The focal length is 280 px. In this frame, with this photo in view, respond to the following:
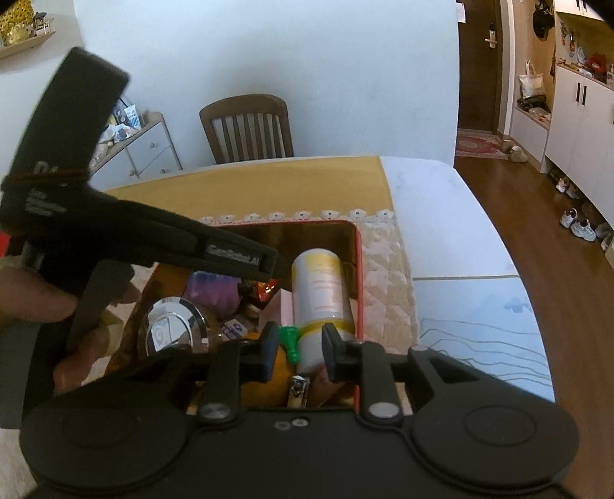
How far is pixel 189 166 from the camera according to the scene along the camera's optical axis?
1247 millimetres

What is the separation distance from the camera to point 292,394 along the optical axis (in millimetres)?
163

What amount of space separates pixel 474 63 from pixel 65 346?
2959 millimetres

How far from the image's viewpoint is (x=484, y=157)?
75.67 inches

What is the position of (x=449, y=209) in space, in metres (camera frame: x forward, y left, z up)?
(0.333, -0.194, 0.070)

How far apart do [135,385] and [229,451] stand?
34mm

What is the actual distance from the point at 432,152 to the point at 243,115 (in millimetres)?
801

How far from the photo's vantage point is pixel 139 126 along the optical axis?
37.58 inches

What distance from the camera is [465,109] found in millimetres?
2062

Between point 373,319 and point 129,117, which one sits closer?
point 373,319

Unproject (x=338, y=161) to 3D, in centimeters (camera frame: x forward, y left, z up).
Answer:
(45.2, -6.2, 16.8)

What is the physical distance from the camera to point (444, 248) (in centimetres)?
28.6

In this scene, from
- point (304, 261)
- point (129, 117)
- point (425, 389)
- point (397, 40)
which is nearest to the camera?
point (425, 389)

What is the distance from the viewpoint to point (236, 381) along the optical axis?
69 mm

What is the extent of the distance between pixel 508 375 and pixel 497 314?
6.2 cm

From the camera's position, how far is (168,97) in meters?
1.00

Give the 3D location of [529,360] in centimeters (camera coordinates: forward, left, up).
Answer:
(17.7, -19.8, -8.5)

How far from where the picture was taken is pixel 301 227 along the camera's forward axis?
0.836 ft

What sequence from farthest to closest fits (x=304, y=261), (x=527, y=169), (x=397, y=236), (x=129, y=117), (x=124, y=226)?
(x=527, y=169)
(x=129, y=117)
(x=397, y=236)
(x=304, y=261)
(x=124, y=226)

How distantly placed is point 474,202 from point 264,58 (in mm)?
959

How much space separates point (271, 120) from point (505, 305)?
98.4 cm

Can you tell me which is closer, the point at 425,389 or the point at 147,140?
the point at 425,389

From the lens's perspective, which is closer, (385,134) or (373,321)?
(373,321)
